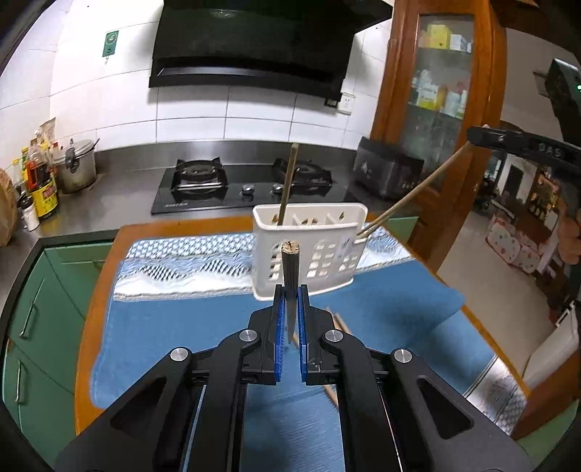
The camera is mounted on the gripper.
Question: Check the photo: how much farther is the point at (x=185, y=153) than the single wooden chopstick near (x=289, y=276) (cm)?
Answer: roughly 78.0 centimeters

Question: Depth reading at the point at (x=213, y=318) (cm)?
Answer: roughly 30.7 centimeters

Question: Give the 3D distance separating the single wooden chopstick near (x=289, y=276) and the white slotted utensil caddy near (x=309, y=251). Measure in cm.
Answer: roughly 21.4 centimeters

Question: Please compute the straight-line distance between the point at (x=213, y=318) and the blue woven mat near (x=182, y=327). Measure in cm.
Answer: roughly 5.2 centimeters

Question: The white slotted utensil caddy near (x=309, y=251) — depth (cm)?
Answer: roughly 32.0 centimeters

